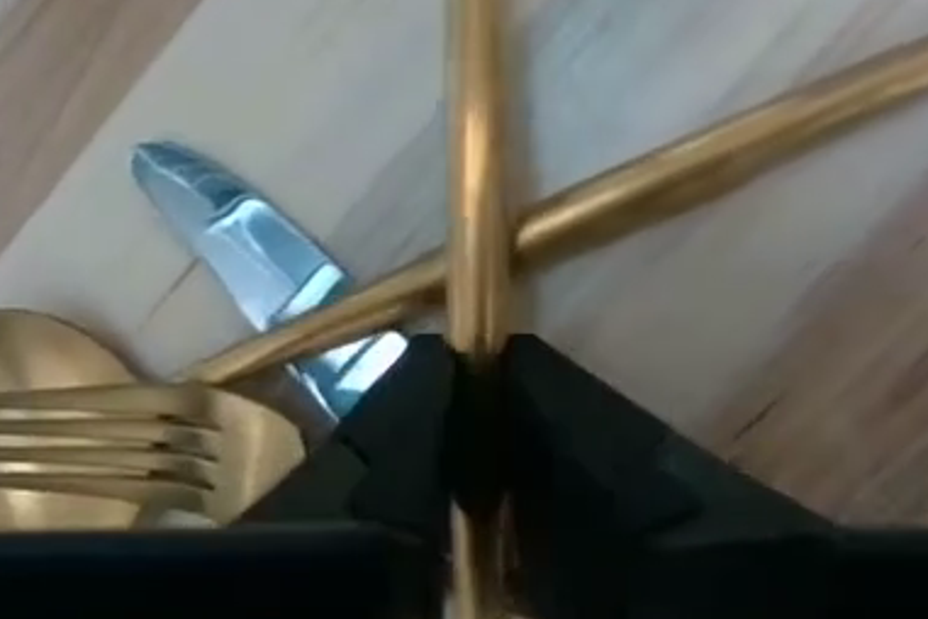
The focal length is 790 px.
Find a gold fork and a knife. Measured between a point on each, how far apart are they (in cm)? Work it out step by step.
Gold fork: pixel (166, 447), depth ≈ 12.0 cm
Knife: pixel (281, 276), depth ≈ 12.5 cm
Difference in the image plane ≈ 3.1 cm
Depth difference = 12.5 - 12.0 = 0.5 cm
Straight-line distance = sqrt(difference in the image plane^2 + depth difference^2) = sqrt(3.1^2 + 0.5^2) = 3.1 cm
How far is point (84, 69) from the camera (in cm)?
14.0
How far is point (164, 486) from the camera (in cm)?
12.0
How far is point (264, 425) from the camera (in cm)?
11.7
